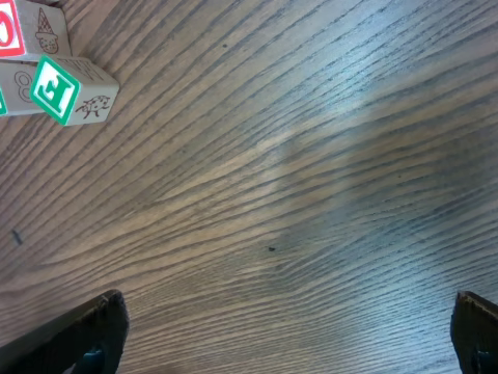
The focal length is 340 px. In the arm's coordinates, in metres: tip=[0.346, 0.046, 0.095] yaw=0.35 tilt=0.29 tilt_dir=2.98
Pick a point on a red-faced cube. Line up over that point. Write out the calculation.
Red-faced cube: at (24, 25)
Going straight down, the gripper lands at: (335, 196)
Gap right in the image ≈ -0.173 m
Gap up in the image ≈ 0.092 m
Image right, in the arm's axes = (cos(yaw), sin(yaw)) = (cos(0.35), sin(0.35)) = (0.939, 0.343)
Image up, in the arm's axes = (-sin(yaw), cos(yaw)) = (-0.343, 0.939)
Move = gap right × image right + gap up × image up = -0.173 × (0.939, 0.343) + 0.092 × (-0.343, 0.939) = (-0.194, 0.027) m
Target = tip + move = (0.346, 0.046) + (-0.194, 0.027) = (0.152, 0.073) m
Distance to move = √((-0.194)² + 0.027²) = 0.196 m
Lined up before moving (within 0.02 m)? 0.196 ≥ 0.02, so no
